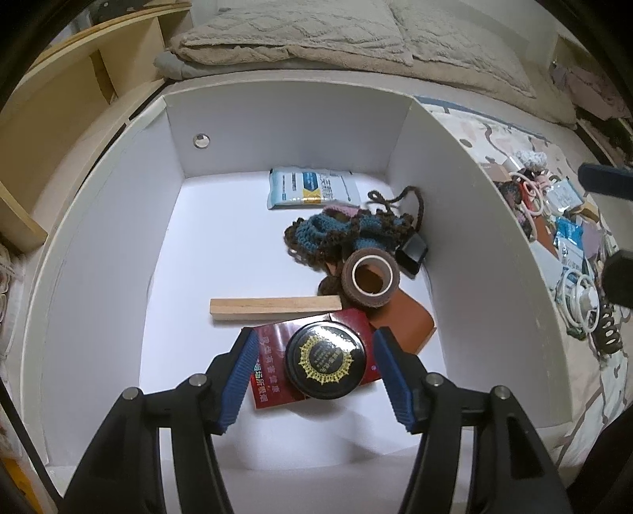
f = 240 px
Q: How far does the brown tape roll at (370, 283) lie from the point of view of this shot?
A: Approx. 0.169 meters.
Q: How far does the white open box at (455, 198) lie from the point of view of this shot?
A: Approx. 0.160 meters.
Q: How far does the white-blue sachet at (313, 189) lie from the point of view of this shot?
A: Approx. 0.229 meters.
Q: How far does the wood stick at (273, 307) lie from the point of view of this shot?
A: Approx. 0.160 meters.
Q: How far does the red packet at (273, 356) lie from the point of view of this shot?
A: Approx. 0.138 meters.
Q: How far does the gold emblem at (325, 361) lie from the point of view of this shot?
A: Approx. 0.124 meters.
